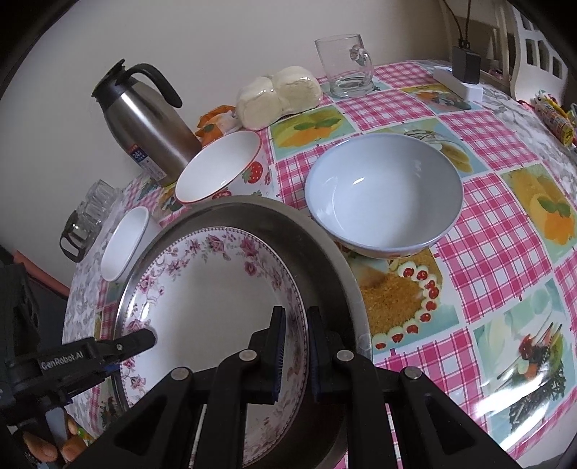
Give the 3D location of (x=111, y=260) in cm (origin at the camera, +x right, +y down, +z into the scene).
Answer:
(-26.4, 0.9, 24.4)

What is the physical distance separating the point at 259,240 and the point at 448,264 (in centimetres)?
14.5

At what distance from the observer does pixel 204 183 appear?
0.26 meters

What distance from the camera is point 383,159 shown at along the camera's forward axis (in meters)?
0.17

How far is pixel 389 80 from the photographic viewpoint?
1.000ft

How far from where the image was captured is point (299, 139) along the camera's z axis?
280 mm

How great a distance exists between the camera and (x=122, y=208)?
1.473 feet

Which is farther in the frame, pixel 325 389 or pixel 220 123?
pixel 220 123

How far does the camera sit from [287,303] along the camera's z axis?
128mm

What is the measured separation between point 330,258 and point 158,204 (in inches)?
14.57

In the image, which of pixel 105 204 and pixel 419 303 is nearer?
pixel 419 303

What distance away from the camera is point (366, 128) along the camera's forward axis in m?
0.25

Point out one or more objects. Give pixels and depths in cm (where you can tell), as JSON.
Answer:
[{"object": "glass mug", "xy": [346, 65]}, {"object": "steel thermos jug", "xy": [144, 119], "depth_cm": 26.5}, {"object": "strawberry bowl", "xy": [220, 166], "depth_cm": 26.1}, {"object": "glass jar", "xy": [86, 216]}, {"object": "power strip", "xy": [458, 83]}, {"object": "white square bowl", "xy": [126, 241], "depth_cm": 26.9}]

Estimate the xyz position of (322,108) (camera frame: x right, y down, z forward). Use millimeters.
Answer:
(50, -244, 310)

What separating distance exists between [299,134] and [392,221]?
0.20 m

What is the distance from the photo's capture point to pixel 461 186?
11.2cm

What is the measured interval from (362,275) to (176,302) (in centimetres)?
16.3

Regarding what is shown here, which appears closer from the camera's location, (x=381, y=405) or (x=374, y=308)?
(x=381, y=405)
